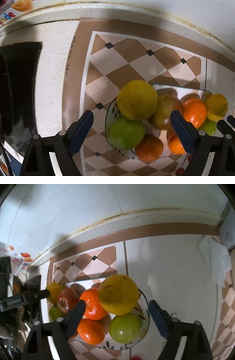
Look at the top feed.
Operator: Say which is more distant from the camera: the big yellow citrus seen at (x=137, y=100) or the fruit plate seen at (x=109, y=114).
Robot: The fruit plate
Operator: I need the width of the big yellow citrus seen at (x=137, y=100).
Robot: 5.4 cm
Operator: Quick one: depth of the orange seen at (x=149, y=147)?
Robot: 14.5 cm
